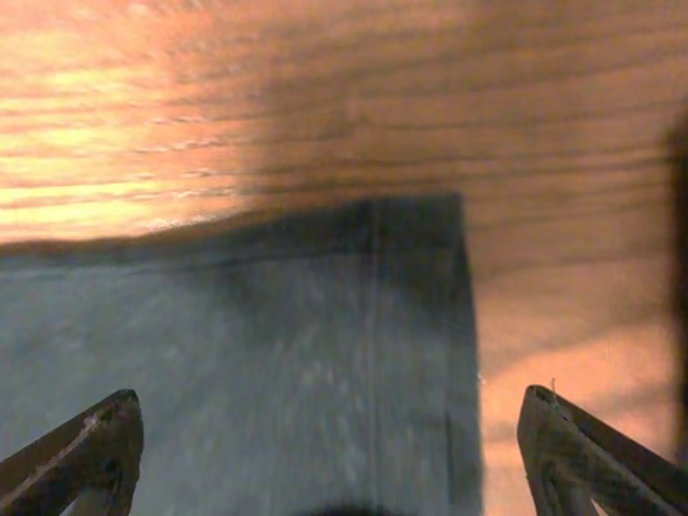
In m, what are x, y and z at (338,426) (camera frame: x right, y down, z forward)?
(-0.002, 0.051, 0.141)

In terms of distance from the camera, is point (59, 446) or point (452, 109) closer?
point (59, 446)

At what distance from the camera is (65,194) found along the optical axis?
0.129 metres

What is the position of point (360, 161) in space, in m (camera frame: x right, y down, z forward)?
(0.004, -0.027, 0.130)

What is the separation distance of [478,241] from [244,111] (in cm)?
7.5

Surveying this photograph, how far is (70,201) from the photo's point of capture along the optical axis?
5.11 inches

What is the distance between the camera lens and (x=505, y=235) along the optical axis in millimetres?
134

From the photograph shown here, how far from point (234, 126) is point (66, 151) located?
0.159ft

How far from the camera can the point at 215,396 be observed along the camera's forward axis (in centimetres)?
13.9

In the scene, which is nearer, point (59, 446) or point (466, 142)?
point (59, 446)

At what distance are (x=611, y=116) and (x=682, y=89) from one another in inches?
0.80

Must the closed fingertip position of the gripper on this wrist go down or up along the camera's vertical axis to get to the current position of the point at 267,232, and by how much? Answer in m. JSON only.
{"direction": "up", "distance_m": 0.042}

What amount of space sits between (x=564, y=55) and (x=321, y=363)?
109 millimetres

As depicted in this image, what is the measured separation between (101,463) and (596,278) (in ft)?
0.432

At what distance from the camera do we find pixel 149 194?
0.130 metres

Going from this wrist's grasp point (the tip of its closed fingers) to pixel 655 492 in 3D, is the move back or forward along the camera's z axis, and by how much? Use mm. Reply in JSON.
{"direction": "back", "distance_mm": 34}

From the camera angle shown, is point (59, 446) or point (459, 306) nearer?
point (59, 446)

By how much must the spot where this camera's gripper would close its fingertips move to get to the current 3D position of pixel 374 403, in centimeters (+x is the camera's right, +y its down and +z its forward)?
(1.3, 0.9, 4.5)

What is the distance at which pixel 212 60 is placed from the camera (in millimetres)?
125

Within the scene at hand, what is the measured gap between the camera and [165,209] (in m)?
0.131

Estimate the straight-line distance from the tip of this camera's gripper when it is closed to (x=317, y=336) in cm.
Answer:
4.4

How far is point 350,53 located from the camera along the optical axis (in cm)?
12.6

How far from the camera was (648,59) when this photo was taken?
0.419ft

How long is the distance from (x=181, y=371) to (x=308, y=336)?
0.040m

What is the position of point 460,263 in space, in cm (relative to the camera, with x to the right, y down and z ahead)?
(3.3, 0.1, 13.4)
